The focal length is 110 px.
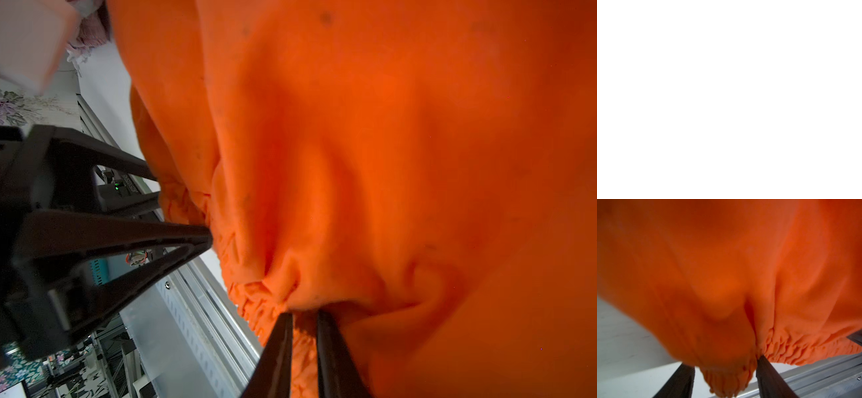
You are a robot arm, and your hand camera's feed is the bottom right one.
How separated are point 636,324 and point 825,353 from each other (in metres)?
0.177

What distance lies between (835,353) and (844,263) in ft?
0.337

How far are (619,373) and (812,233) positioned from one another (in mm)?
168

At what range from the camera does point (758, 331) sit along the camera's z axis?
86mm

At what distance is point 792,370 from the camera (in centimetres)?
16.3

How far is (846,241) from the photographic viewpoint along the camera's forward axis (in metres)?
0.075

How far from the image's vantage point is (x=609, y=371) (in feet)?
0.275

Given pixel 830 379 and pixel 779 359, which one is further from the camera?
pixel 830 379

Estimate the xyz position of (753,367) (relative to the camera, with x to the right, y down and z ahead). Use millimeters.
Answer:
(19, 51, 90)

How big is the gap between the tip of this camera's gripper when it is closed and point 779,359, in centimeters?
5.7

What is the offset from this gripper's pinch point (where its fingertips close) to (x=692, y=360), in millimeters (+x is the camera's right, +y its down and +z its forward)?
(-25, -7, -15)

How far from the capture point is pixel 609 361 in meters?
0.081

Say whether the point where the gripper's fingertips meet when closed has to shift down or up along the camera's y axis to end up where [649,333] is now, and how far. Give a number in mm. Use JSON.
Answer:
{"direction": "up", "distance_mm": 25}

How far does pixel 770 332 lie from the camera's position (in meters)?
0.095

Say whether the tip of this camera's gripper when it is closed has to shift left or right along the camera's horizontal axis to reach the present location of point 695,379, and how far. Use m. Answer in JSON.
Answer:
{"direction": "left", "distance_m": 0.033}

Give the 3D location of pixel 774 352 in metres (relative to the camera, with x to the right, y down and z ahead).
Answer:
(0.042, 0.047, 0.107)

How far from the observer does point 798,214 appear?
2.43 inches

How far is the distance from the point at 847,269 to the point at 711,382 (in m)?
0.128

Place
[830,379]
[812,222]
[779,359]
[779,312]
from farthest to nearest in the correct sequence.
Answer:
1. [830,379]
2. [779,359]
3. [779,312]
4. [812,222]

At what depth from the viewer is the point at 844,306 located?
0.305 feet

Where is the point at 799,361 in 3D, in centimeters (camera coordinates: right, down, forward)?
(7.4, 6.3, 12.1)

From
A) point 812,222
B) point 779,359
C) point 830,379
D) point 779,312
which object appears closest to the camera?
point 812,222

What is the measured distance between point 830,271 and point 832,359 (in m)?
0.177

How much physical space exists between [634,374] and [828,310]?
0.167m

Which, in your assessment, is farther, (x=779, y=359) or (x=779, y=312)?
(x=779, y=359)

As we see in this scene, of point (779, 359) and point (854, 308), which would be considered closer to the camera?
point (854, 308)

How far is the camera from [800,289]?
0.080 m
